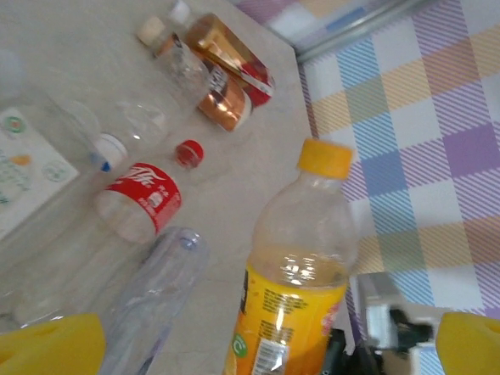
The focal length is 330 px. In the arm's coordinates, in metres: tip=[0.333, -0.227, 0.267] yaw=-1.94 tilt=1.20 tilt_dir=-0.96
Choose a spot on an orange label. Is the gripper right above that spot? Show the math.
Orange label: pixel (278, 347)
Spot straight below the gripper: left of the image
Gap right in the image: about 0.103 m
Gap up in the image: about -0.001 m
Image right, in the arm's axes = (cos(yaw), sin(yaw)) = (cos(-1.94), sin(-1.94)) = (-0.361, -0.933)
Image up, in the arm's axes = (-sin(yaw), cos(yaw)) = (0.933, -0.361)
Move = gap right * image right + gap up * image up = 0.103 * (-0.361, -0.933) + (-0.001) * (0.933, -0.361) = (-0.038, -0.096) m
Goal = tip + move = (0.333, -0.227) + (-0.038, -0.096) = (0.295, -0.323) m
Length of the move = sqrt((-0.038)^2 + (-0.096)^2) = 0.103 m
Lined up (within 0.02 m)? 0.103 >= 0.02, so no
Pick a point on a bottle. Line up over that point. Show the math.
Bottle: pixel (302, 254)
Spot straight below the gripper: left of the image
Gap right in the image: about 0.083 m
Gap up in the image: about 0.047 m
Image right, in the arm's axes = (cos(yaw), sin(yaw)) = (cos(-1.94), sin(-1.94)) = (-0.361, -0.933)
Image up, in the arm's axes = (-sin(yaw), cos(yaw)) = (0.933, -0.361)
Move = gap right * image right + gap up * image up = 0.083 * (-0.361, -0.933) + 0.047 * (0.933, -0.361) = (0.014, -0.094) m
Goal = tip + move = (0.333, -0.227) + (0.014, -0.094) = (0.347, -0.321) m
Length of the move = sqrt(0.014^2 + (-0.094)^2) = 0.095 m
Lined up before the move (within 0.02 m)? 0.095 >= 0.02, so no
